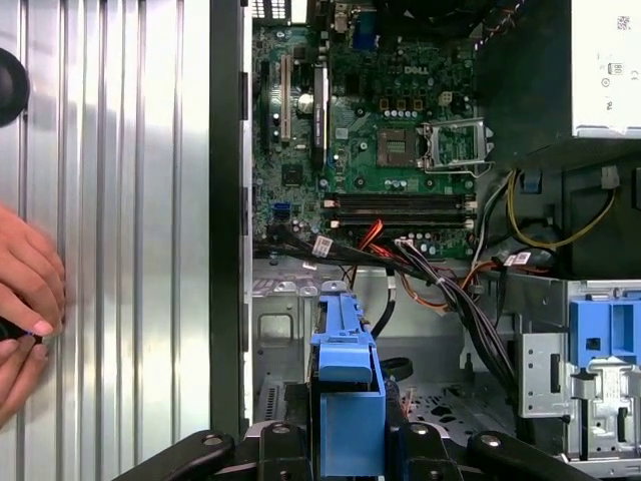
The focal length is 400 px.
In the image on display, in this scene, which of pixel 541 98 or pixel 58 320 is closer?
pixel 541 98

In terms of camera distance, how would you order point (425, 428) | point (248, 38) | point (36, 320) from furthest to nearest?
point (36, 320) → point (248, 38) → point (425, 428)

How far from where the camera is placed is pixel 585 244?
404 millimetres

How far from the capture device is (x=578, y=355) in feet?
0.902

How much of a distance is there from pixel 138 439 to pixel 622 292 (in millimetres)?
468

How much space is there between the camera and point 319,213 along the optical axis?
16.33 inches

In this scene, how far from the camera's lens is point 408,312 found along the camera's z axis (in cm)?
44.1

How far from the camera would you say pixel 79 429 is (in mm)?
417

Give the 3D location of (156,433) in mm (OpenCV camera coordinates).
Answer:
(-173, 202, 421)

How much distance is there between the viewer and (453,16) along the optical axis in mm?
351

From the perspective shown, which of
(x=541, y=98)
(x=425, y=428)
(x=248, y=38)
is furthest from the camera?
(x=541, y=98)

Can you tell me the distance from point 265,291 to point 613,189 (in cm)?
33.4

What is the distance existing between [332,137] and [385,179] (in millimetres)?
71

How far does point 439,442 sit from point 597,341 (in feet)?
0.794

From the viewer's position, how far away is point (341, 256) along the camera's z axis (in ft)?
1.140

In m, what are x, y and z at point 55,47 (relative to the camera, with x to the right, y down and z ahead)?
(-0.277, -0.207, 0.414)

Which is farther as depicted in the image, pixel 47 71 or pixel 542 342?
pixel 47 71

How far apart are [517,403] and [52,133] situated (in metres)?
0.503

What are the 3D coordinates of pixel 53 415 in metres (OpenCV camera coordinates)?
(-0.280, 0.181, 0.415)

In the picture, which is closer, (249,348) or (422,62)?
(249,348)

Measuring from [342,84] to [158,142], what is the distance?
0.668 feet

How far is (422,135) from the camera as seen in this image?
42.2 cm

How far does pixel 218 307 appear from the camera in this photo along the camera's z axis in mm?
253
